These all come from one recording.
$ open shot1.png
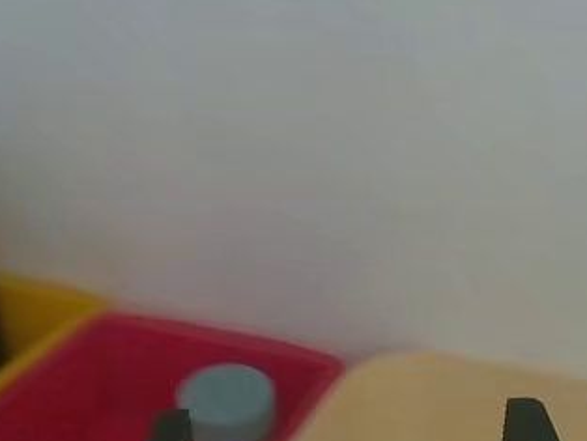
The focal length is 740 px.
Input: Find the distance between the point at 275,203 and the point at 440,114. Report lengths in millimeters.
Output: 115
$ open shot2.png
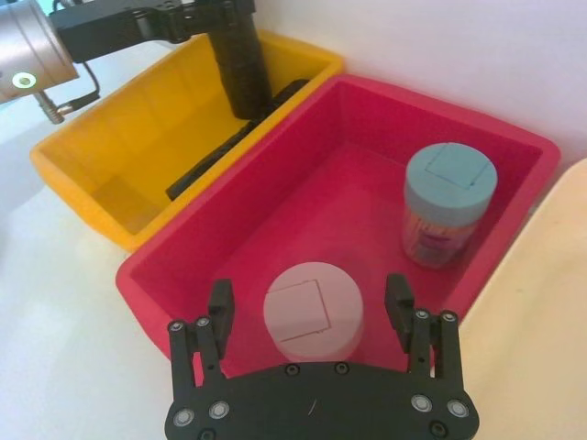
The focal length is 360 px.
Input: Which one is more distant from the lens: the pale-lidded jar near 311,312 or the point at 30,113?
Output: point at 30,113
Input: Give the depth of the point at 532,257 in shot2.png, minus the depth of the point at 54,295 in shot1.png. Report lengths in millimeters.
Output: -271
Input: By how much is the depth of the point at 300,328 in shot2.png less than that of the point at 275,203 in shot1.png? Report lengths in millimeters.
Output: 261
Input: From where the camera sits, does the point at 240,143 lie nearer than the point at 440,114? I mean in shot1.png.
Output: No
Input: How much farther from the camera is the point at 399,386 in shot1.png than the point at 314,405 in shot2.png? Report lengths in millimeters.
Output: 317
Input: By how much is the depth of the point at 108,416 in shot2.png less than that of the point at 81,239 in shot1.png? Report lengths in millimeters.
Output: 257
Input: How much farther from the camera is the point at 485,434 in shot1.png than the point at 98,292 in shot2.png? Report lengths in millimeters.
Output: 104
